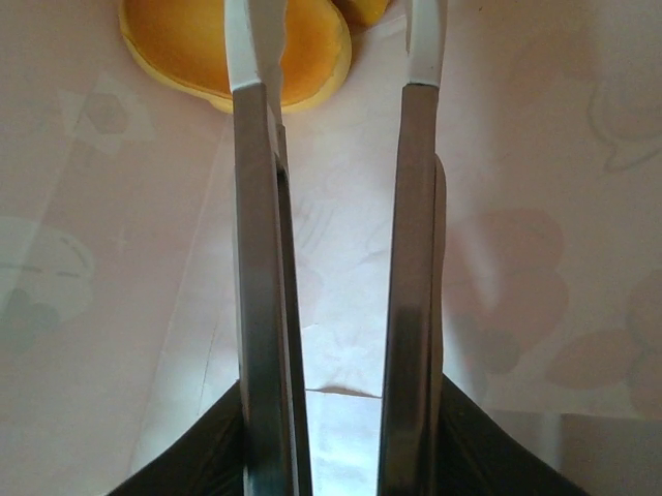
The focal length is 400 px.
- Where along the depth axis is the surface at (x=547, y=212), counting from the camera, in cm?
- about 17.4 cm
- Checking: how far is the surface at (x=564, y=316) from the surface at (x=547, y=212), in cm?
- about 4.6 cm
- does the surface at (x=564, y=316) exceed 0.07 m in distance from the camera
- yes
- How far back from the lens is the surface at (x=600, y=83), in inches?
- about 6.3 in
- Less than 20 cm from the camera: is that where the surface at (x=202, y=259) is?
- no
